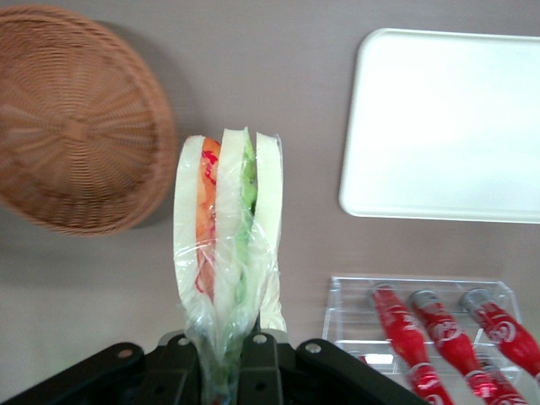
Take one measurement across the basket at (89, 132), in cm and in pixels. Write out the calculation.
Actual size ≈ 28.0 cm
Edge pixels: (88, 20), (88, 234)
Apparent size = 234 - 20 = 214 px
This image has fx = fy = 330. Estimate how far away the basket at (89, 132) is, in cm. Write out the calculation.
Distance = focal length × actual size / apparent size = 330 × 28.0 / 214 = 43.2 cm
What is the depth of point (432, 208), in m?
0.53
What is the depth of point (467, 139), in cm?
48.5
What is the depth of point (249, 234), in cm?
13.2
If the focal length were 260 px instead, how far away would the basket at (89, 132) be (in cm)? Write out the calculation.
Distance = focal length × actual size / apparent size = 260 × 28.0 / 214 = 34.0 cm
